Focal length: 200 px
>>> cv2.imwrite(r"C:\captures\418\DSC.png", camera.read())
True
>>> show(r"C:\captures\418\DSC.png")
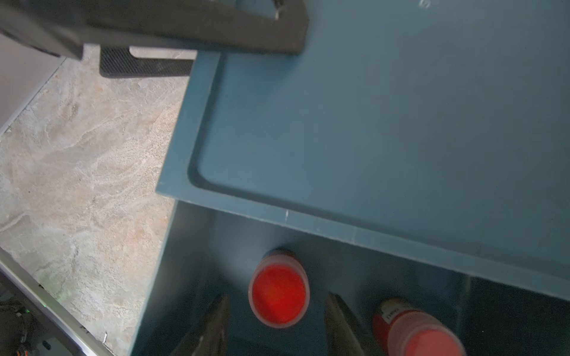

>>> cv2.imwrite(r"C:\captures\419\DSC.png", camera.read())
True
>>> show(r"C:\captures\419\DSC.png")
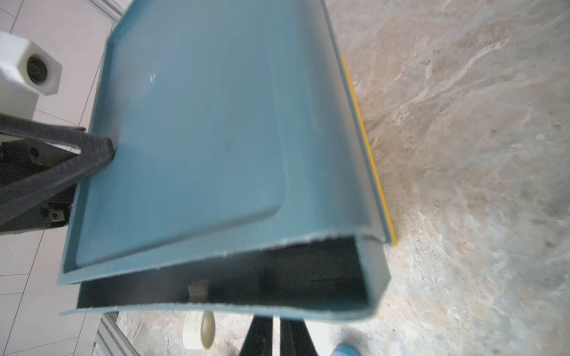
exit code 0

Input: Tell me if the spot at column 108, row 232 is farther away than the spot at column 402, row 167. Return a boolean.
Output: false
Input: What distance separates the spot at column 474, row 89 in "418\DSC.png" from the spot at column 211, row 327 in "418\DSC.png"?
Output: 14.1 centimetres
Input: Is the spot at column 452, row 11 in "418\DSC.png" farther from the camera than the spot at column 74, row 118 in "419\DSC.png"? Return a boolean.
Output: false
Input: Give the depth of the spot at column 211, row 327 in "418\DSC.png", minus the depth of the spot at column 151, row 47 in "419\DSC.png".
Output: -6.7 centimetres
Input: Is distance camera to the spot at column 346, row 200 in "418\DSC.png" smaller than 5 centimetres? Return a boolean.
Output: false
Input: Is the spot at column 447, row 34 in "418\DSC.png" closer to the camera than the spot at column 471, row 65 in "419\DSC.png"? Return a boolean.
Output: true
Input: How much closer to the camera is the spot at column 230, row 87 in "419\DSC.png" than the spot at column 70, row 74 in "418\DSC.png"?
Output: 27.3 centimetres
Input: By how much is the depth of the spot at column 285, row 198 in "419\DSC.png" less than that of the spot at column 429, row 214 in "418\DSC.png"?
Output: 2.8 centimetres
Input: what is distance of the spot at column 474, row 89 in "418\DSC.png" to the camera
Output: 8.8 centimetres
